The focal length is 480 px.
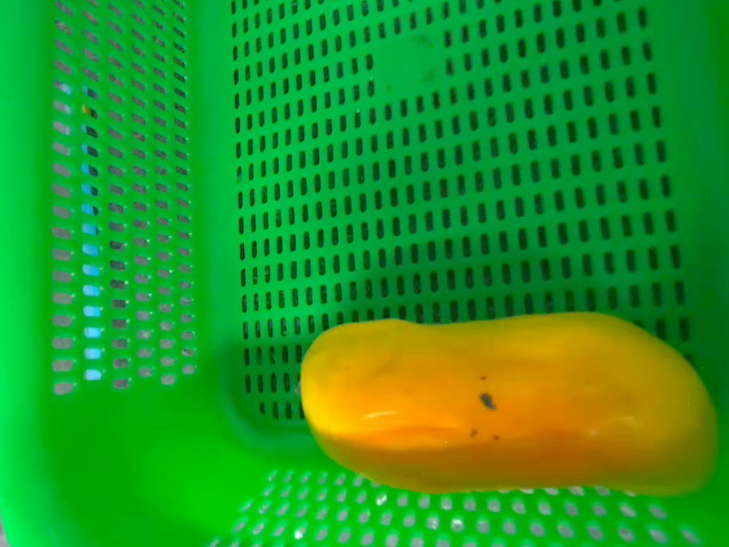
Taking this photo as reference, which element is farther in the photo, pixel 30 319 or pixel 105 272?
pixel 105 272

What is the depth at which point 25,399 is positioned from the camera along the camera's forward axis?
0.131 m

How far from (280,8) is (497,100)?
109mm

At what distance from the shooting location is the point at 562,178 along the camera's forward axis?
0.630 ft

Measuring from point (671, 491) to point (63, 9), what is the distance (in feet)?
0.790

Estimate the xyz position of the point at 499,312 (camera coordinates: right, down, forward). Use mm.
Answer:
(48, 14, 189)

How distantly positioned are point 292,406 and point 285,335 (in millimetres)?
29

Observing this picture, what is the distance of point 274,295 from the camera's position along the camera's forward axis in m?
0.209

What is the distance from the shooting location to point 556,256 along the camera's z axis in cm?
18.8

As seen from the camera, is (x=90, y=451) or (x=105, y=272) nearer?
(x=90, y=451)

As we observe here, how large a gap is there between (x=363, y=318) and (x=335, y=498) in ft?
0.220

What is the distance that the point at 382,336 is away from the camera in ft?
0.499

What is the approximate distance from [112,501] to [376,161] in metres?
0.157

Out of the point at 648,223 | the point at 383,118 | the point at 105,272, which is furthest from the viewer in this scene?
the point at 383,118

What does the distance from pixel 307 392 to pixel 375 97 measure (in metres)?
0.123

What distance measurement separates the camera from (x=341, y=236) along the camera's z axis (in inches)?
8.12

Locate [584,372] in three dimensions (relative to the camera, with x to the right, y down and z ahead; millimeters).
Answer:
(57, 25, 138)

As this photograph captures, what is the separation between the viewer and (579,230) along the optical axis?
0.627 ft

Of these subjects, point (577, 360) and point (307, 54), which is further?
point (307, 54)

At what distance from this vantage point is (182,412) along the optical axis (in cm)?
18.2

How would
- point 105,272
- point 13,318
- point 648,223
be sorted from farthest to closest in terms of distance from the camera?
point 648,223
point 105,272
point 13,318

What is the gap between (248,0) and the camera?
0.769 ft

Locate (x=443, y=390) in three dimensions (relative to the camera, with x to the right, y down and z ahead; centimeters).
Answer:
(2.2, 3.2, 14.1)
